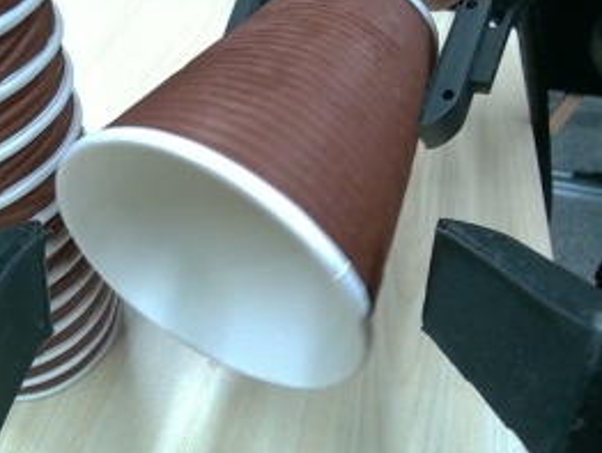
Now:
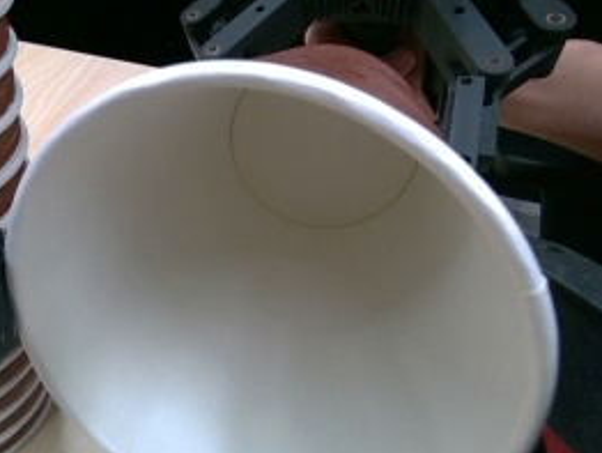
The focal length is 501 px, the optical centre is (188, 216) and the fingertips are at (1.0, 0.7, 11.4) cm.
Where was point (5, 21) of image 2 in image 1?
out of view
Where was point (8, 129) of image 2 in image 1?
[51, 64]
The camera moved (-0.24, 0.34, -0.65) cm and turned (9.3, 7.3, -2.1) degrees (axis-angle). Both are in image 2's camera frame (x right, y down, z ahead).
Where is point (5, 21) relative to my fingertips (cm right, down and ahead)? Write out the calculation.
In image 1: out of view, so can't triangulate
Depth: about 13.2 cm
Right of the camera = (x - centre x) * depth / focal length = (5 - 188) * 13.2 / 501 = -4.8 cm
Down from the camera = (y - centre y) * depth / focal length = (21 - 216) * 13.2 / 501 = -5.1 cm
Offset = (right, down, depth) - fingertips = (-4.8, -5.1, 13.2) - (1.0, 0.7, 11.4) = (-5.8, -5.8, 1.8) cm
Is that point where the fingertips would close? no
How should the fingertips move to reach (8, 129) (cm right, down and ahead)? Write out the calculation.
In image 1: (51, 64)
Lens distortion: small, but there's too little parallax to triangulate reliably
Depth: about 14.3 cm
Right of the camera = (x - centre x) * depth / focal length = (8 - 188) * 14.3 / 501 = -5.1 cm
Down from the camera = (y - centre y) * depth / focal length = (129 - 216) * 14.3 / 501 = -2.5 cm
Offset = (right, down, depth) - fingertips = (-5.1, -2.5, 14.3) - (1.0, 0.7, 11.4) = (-6.1, -3.2, 2.9) cm
Is that point where the fingertips would close? no
